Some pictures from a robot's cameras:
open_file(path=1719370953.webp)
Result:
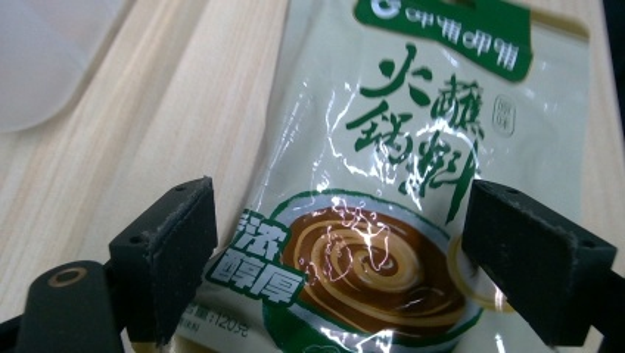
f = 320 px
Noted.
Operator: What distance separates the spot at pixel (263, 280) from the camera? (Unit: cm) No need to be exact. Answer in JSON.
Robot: {"estimate_cm": 9}
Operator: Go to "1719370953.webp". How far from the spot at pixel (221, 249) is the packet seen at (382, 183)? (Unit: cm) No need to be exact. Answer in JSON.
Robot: {"estimate_cm": 5}
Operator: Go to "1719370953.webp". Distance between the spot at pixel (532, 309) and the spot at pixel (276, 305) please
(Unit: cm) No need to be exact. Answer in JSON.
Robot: {"estimate_cm": 6}
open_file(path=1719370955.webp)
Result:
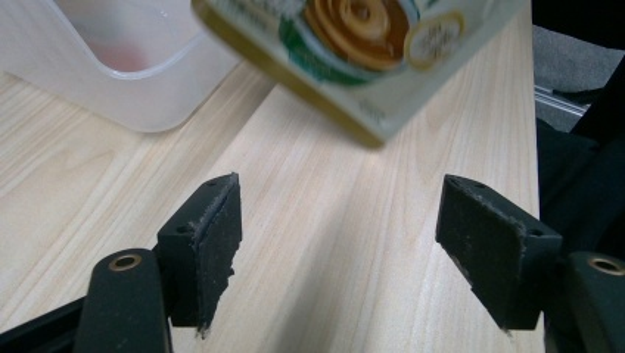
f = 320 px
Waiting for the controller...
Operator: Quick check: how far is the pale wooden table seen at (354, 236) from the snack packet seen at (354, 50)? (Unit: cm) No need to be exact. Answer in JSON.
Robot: {"estimate_cm": 9}
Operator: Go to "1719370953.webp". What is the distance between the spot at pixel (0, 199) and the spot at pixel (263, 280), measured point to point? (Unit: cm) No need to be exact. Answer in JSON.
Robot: {"estimate_cm": 10}
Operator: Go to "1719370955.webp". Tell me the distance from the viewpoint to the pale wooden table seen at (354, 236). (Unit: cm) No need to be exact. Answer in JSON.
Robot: {"estimate_cm": 16}
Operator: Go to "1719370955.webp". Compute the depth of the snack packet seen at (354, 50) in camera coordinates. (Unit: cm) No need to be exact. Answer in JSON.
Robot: {"estimate_cm": 15}
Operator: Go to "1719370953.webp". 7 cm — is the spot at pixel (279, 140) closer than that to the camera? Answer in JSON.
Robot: {"estimate": false}
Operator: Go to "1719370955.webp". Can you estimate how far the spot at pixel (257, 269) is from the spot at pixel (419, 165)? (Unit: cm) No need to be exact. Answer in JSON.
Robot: {"estimate_cm": 11}
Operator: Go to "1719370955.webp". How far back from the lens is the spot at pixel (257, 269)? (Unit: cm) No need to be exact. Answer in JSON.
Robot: {"estimate_cm": 15}
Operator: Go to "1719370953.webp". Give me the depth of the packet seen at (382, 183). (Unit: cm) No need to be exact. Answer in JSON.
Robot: {"estimate_cm": 10}
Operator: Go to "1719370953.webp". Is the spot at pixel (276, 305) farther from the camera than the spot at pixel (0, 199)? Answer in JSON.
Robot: {"estimate": false}
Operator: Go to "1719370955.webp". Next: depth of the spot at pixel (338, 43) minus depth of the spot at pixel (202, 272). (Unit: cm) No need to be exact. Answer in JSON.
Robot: {"estimate_cm": 8}
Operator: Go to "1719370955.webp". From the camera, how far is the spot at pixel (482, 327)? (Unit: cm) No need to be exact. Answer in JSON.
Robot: {"estimate_cm": 15}
